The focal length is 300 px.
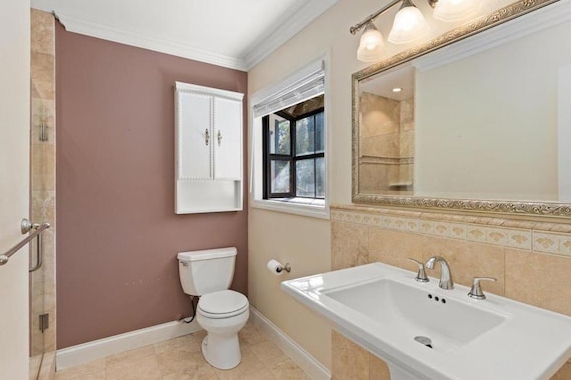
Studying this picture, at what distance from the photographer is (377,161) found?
1.50m

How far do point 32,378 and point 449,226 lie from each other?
2.23 metres

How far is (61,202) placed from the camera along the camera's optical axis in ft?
7.01

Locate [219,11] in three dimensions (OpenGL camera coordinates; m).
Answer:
(-0.43, 1.18, -2.02)

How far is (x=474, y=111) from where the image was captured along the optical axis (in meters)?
1.10

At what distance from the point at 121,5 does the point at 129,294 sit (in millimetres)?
2017

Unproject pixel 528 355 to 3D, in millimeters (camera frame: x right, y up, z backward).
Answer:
(563, -383, -679)

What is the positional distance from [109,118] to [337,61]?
169 cm

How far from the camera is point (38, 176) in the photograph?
198 cm

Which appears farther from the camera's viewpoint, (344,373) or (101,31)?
(101,31)

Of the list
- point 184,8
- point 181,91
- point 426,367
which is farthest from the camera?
point 181,91

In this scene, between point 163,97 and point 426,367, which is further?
point 163,97

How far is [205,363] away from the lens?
83.8 inches

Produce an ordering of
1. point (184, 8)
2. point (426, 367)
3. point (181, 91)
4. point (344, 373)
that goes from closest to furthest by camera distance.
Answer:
point (426, 367) < point (344, 373) < point (184, 8) < point (181, 91)

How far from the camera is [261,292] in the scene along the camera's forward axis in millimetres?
2583

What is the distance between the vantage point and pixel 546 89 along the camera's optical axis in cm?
90

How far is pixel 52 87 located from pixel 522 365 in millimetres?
2704

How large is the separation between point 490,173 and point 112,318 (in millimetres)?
2564

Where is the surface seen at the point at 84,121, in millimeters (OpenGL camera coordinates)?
(-1416, 484, -2201)

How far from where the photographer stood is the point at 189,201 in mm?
2573

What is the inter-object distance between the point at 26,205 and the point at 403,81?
5.54 ft

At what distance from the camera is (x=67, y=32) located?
7.01 feet
